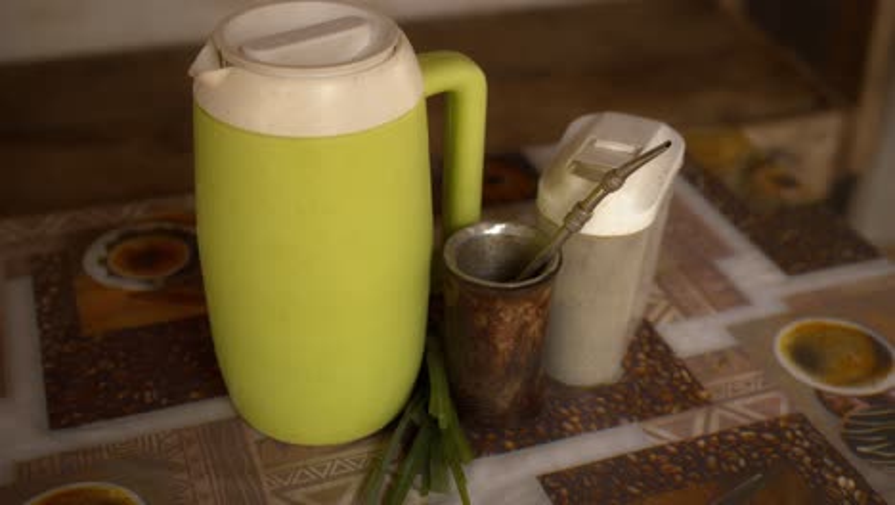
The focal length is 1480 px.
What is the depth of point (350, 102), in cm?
82.2
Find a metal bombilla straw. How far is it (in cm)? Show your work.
Location: (589, 207)
Edge pixels: (515, 280), (670, 140)
Span in pixels = sqrt((670 - 515)**2 + (280 - 140)**2) = 209 px
Real span ~ 12.5 cm
Distance from the camera = focal length * real span / span in pixels = 1480 * 12.5 / 209 = 88.5 cm
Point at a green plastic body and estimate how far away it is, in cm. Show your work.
Location: (327, 261)
Edge pixels: (262, 429), (431, 54)
Span in pixels = sqrt((431 - 262)**2 + (429 - 54)**2) = 411 px
Real span ~ 24.2 cm
Distance from the camera = focal length * real span / span in pixels = 1480 * 24.2 / 411 = 87.1 cm
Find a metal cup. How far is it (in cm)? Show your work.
Location: (496, 322)
Edge pixels: (496, 222), (496, 423)
Span in pixels = 423 - 222 = 201 px
Real span ~ 12.4 cm
Distance from the camera = focal length * real span / span in pixels = 1480 * 12.4 / 201 = 91.3 cm
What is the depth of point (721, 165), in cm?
124.7
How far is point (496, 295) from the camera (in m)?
0.875
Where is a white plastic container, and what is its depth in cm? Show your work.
Location: (605, 241)
Edge pixels: (584, 385), (624, 115)
Span in pixels = sqrt((624 - 584)**2 + (385 - 115)**2) = 273 px
Real span ~ 17.4 cm
Distance from the camera = focal length * real span / span in pixels = 1480 * 17.4 / 273 = 94.3 cm
